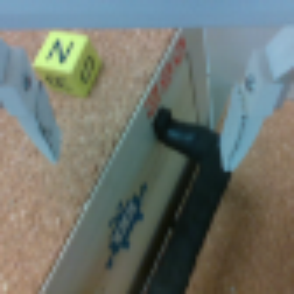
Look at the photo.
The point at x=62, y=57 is three centimetres above the tabletop.
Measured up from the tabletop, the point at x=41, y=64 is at three centimetres.
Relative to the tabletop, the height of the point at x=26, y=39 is zero centimetres.
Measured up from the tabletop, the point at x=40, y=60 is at three centimetres.
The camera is twenty-four centimetres above the tabletop.
